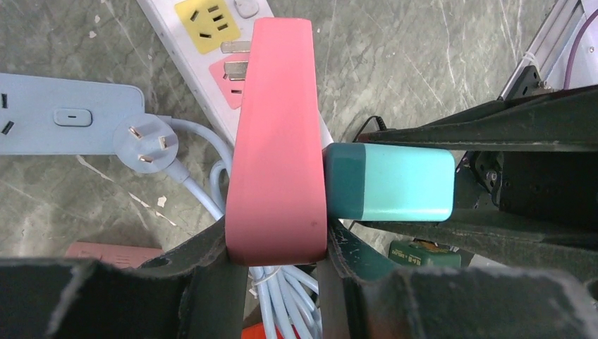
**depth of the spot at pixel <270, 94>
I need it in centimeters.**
Depth: 11.9 cm.

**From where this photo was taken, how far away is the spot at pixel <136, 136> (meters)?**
Estimated at 0.181 m.

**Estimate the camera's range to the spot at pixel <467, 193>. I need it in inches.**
That's 16.0 in.

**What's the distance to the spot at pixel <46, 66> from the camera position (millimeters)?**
190 mm.

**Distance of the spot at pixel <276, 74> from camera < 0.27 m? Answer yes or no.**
yes

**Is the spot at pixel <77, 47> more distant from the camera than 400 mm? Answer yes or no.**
no

